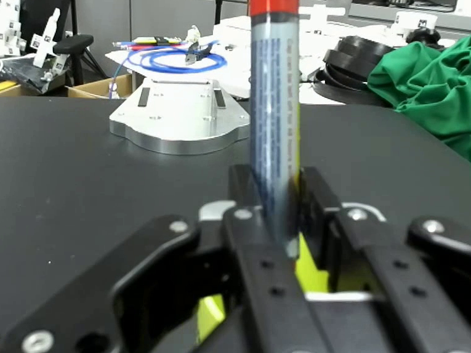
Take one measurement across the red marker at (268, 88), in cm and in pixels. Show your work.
Real span ≈ 1.6 cm
Edge pixels: (251, 88), (298, 88)
Span in the image = 298 − 251 = 47 px
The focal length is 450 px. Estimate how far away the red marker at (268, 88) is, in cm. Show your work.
Depth = focal length × real span / span in the image = 450 × 1.6 / 47 = 15.3 cm
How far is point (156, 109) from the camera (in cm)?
62.4
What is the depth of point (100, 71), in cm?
300.8
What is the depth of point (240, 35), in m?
1.277
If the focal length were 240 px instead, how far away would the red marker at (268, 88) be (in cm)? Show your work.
Depth = focal length × real span / span in the image = 240 × 1.6 / 47 = 8.2 cm
